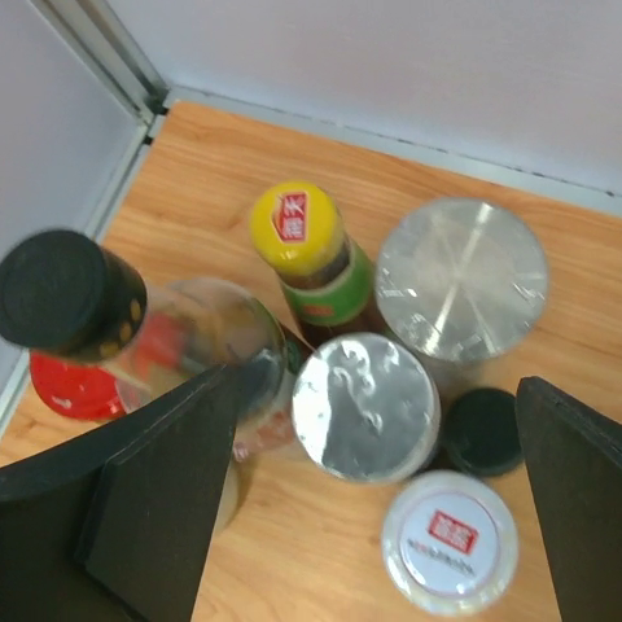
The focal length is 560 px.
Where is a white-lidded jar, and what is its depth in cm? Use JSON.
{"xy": [450, 528], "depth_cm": 24.9}
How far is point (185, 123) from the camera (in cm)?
44.6
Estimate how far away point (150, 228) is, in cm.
42.3
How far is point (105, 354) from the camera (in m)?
0.143
